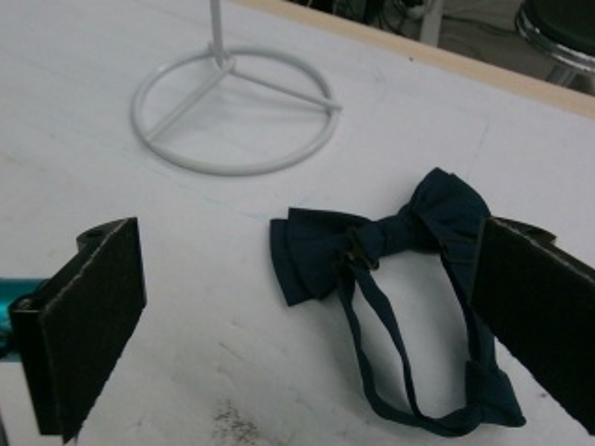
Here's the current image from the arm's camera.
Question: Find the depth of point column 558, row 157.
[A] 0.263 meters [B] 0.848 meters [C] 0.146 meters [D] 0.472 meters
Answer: A

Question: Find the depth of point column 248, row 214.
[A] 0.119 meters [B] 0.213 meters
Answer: B

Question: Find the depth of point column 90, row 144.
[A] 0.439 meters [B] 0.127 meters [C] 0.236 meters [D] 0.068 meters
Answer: C

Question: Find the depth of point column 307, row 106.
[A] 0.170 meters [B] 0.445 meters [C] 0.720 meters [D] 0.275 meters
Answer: D

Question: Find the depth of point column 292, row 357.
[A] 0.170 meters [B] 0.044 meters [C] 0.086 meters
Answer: A

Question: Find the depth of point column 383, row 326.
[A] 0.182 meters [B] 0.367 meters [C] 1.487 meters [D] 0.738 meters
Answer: A

